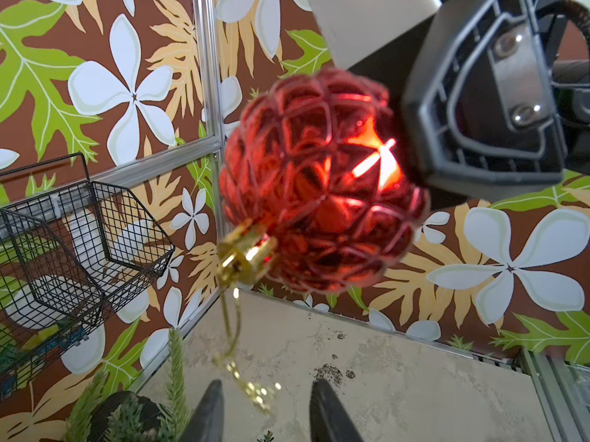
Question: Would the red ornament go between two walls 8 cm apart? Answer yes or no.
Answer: Yes

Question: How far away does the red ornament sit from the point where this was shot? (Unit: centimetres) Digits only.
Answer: 6.1

